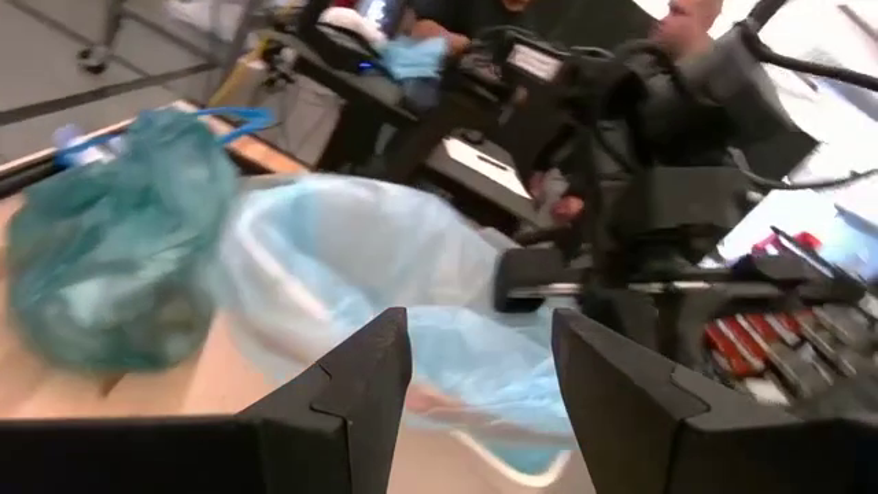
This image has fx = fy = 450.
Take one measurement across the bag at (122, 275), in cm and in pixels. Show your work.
Actual span ≈ 20.3 cm
Edges: (122, 154), (122, 371)
Span in pixels = 371 - 154 = 217 px
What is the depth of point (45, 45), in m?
2.215
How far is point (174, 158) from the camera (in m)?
0.414
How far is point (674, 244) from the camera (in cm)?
25.8
